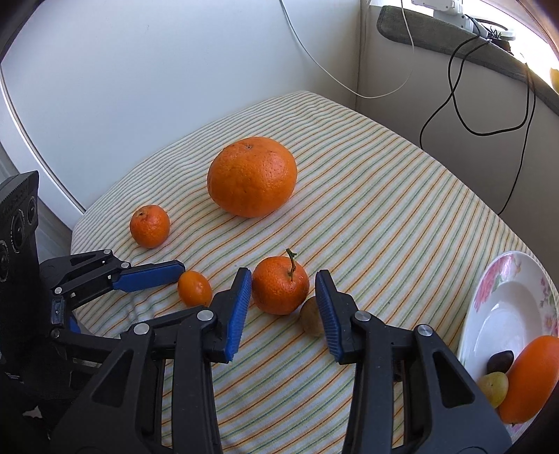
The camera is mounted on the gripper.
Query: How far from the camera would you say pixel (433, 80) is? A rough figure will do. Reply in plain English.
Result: Its depth is about 0.25 m.
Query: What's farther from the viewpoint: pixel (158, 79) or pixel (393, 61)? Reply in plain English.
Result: It would be pixel (393, 61).
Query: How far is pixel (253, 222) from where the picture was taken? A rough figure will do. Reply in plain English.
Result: About 0.18 m from the camera.
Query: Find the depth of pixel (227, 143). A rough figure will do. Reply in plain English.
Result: Maybe 0.25 m.
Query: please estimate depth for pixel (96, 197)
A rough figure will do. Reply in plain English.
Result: Looks like 0.24 m.
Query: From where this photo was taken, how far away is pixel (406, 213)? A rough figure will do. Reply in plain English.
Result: I'd estimate 0.17 m.
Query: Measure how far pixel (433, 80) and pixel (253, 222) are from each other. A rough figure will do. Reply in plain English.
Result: roughly 0.41 m
